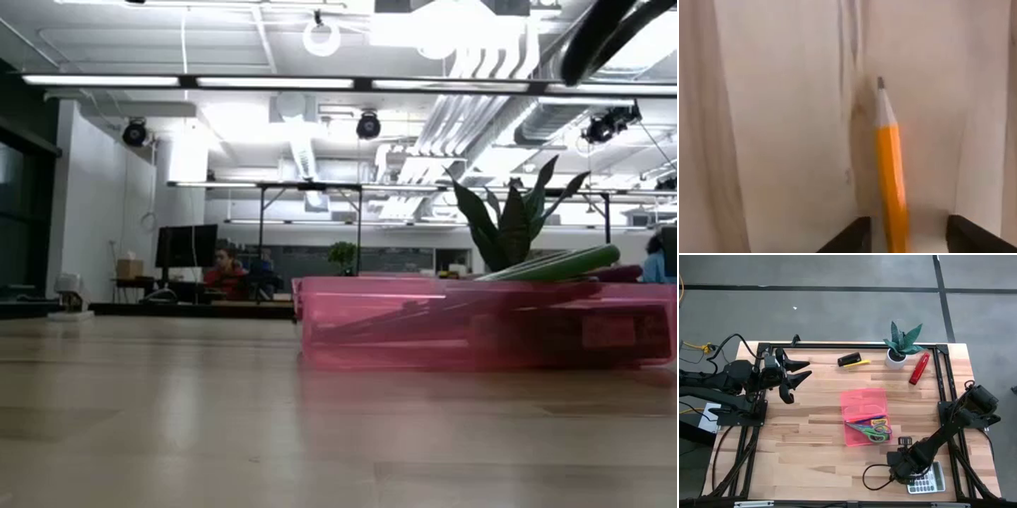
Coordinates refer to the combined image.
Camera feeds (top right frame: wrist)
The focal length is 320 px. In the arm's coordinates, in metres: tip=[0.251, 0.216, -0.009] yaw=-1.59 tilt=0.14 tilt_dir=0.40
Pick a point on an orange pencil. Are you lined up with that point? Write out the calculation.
Orange pencil: at (890, 184)
Going straight down, the gripper lands at: (914, 228)
Gap right in the picture ≈ -0.009 m
Gap up in the picture ≈ 0.018 m
Picture right, in the arm's axes = (cos(yaw), sin(yaw)) = (cos(-1.59), sin(-1.59)) = (-0.019, -1.000)
Picture up, in the arm's axes = (-sin(yaw), cos(yaw)) = (1.000, -0.019)
Move = gap right × picture right + gap up × picture up = -0.009 × (-0.019, -1.000) + 0.018 × (1.000, -0.019) = (0.018, 0.009) m
Target = tip + move = (0.251, 0.216) + (0.018, 0.009) = (0.269, 0.225) m
Distance to move = √(0.018² + 0.009²) = 0.02012 m
Lined up (within 0.02 m)? 0.02012 ≥ 0.02, so no
